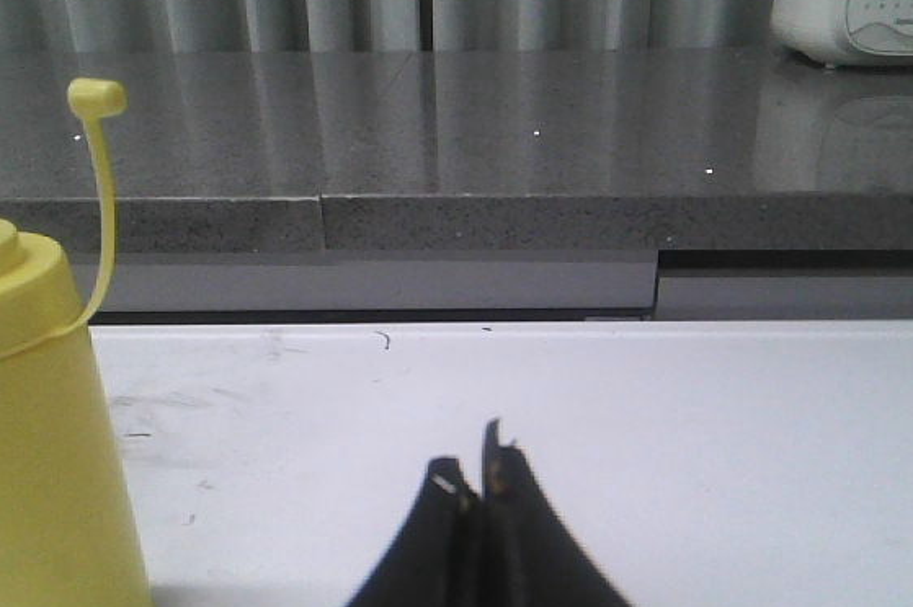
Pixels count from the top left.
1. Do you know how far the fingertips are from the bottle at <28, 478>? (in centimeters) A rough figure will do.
20 cm
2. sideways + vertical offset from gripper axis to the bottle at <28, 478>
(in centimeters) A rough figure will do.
14 cm left / 7 cm down
